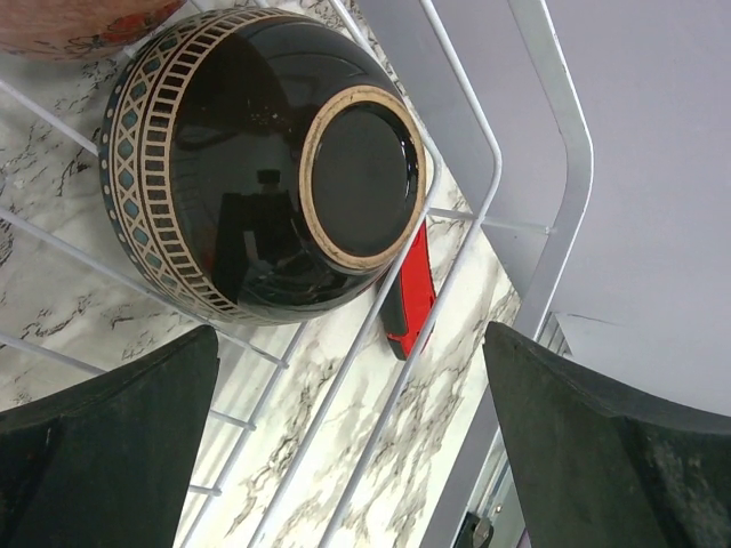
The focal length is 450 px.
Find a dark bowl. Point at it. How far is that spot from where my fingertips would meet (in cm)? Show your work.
Where the fingertips would meet: at (350, 335), depth ~ 14.9 cm
Dark bowl: at (263, 160), depth ~ 10.8 cm
Forward = object depth - fingertip depth = 10.8 - 14.9 = -4.1 cm
Right of the fingertips ~ -1.9 cm
Down from the fingertips ~ -4.8 cm
Distance = sqrt(forward**2 + right**2 + down**2) = sqrt((-4.1)**2 + (-1.9)**2 + (-4.8)**2) = 6.6 cm
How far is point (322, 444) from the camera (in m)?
0.262
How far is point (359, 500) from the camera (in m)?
0.295
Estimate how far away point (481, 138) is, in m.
0.301
